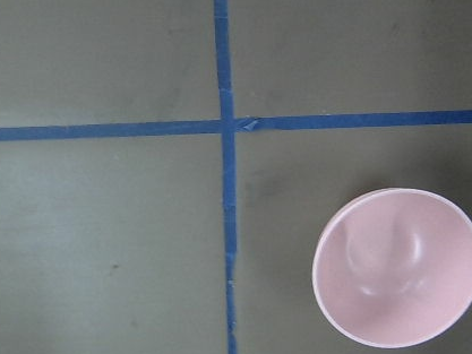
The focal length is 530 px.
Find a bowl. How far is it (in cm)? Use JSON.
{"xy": [398, 255], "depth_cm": 42.2}
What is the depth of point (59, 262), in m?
0.42
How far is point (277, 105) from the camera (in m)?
0.39
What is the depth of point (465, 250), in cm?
37.8
